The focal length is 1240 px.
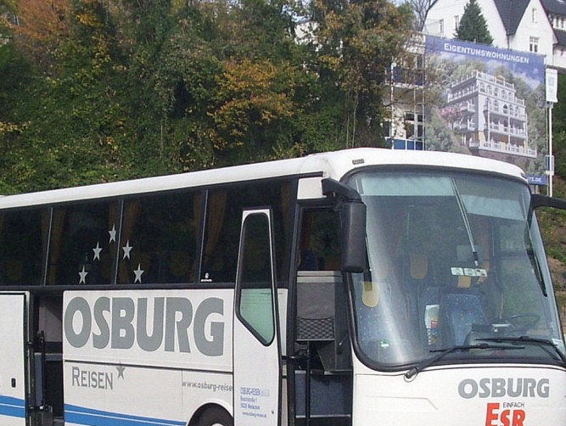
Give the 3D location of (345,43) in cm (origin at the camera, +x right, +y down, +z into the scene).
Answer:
(232, -628, 4630)

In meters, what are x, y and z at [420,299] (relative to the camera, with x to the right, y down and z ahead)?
(1.28, 0.81, 11.55)

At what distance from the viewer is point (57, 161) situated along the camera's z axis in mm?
42184

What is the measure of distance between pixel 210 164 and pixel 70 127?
16.9 feet

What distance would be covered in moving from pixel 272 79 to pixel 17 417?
93.1 ft

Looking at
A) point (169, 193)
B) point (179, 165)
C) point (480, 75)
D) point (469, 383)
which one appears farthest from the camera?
point (480, 75)

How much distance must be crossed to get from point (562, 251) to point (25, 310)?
3776 cm

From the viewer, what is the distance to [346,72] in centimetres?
4593

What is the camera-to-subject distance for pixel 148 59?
143ft

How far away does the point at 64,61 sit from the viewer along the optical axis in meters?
45.0

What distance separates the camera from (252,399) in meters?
12.4

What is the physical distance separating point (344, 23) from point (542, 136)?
40.5ft

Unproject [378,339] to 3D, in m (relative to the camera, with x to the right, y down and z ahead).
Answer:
(0.88, 1.17, 11.39)

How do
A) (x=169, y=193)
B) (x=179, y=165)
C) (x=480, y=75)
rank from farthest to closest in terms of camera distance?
(x=480, y=75) > (x=179, y=165) > (x=169, y=193)

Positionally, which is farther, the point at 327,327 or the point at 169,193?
the point at 169,193

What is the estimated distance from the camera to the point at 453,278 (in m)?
11.7

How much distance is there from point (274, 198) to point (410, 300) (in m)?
1.93

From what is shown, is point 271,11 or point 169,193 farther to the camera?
point 271,11

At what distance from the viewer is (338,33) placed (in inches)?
1820

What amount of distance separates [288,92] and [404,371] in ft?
111

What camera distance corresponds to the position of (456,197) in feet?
40.2

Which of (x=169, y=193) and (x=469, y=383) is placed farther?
(x=169, y=193)

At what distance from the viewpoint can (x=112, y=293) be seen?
14.9m
